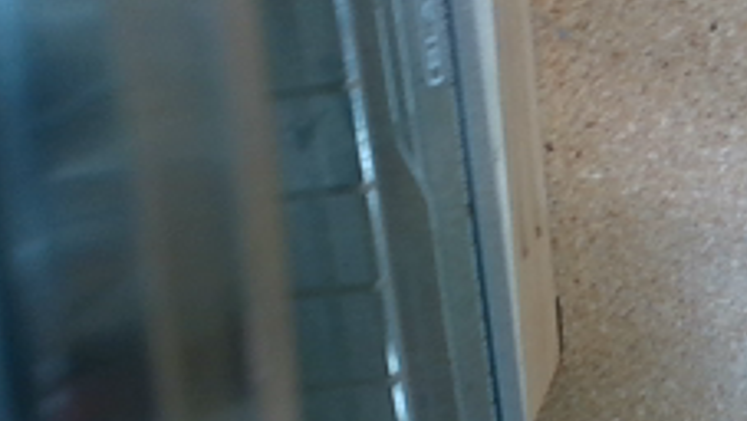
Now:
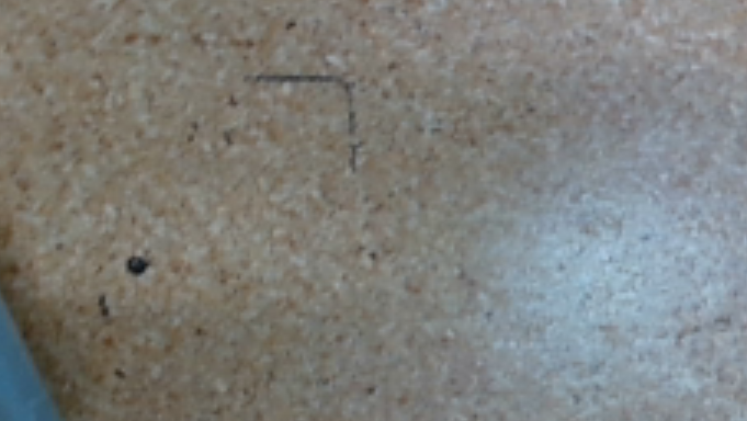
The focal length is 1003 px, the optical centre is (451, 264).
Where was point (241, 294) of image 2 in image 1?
out of view
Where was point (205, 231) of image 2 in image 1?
out of view
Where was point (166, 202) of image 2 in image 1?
out of view
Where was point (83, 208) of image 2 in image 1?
out of view
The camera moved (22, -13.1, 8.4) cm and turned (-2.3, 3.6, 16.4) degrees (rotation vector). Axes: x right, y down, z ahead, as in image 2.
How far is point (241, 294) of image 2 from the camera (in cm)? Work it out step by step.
Match in image 1: out of view, so can't triangulate
Depth by eye ≈ 17.8 cm
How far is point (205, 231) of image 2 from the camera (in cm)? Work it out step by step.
Match in image 1: out of view, so can't triangulate
Depth by eye ≈ 17.4 cm
